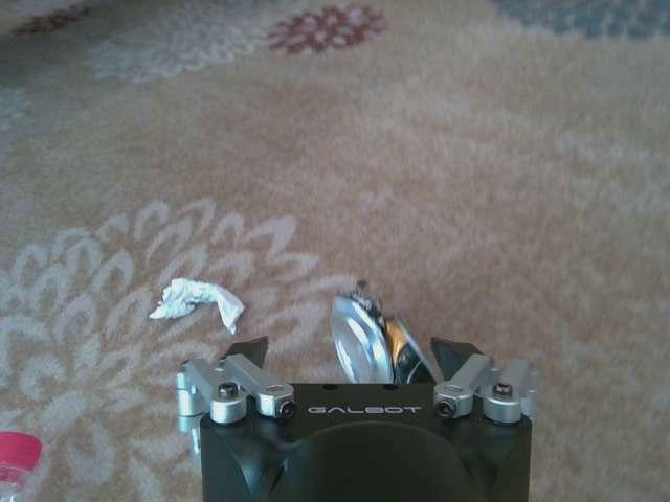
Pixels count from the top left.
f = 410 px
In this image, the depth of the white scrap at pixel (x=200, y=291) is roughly 12.9 inches.
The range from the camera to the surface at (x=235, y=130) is 20.1 inches.
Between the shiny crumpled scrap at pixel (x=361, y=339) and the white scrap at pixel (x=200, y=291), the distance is 6.1 inches.
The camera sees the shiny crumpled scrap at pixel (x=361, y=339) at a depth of 9.2 inches.
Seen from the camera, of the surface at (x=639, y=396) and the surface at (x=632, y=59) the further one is the surface at (x=632, y=59).
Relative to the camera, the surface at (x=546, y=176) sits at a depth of 14.5 inches.
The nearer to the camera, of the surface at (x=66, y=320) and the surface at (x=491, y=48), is the surface at (x=66, y=320).
